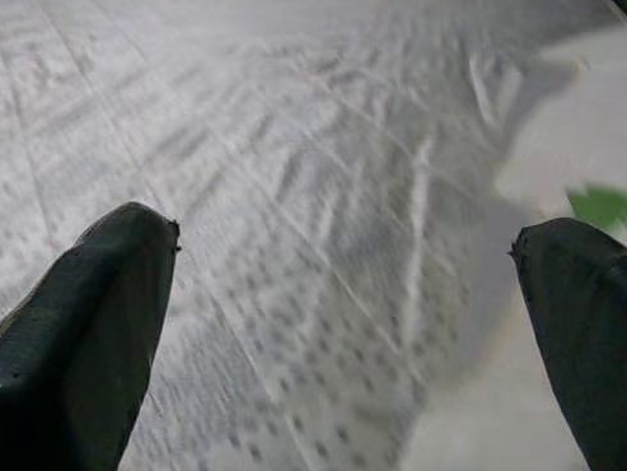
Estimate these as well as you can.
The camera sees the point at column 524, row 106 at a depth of 48.7 centimetres.
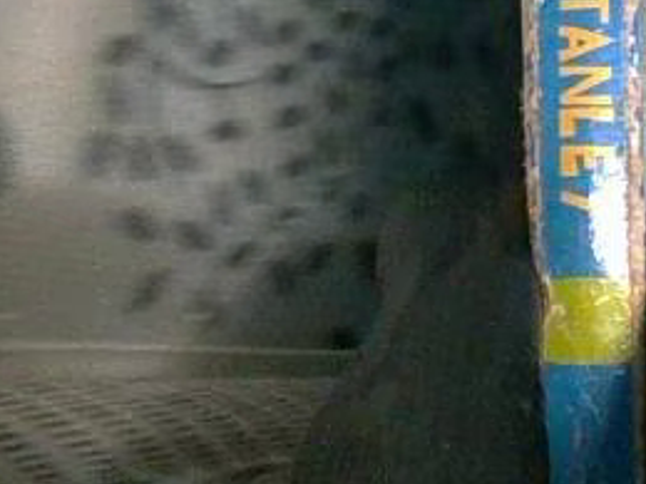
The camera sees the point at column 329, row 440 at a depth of 6.6 centimetres.
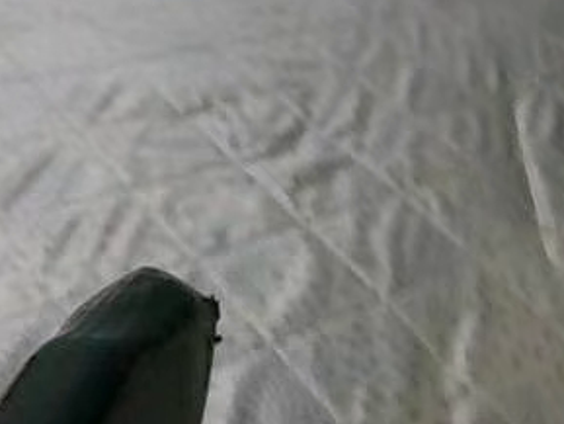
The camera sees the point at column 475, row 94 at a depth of 81.0 centimetres.
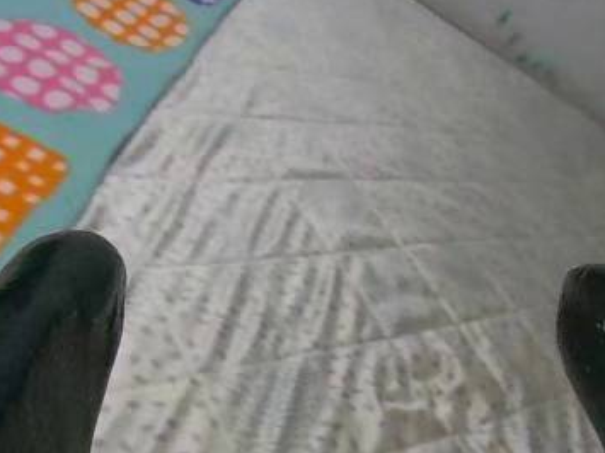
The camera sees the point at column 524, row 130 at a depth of 106.3 centimetres.
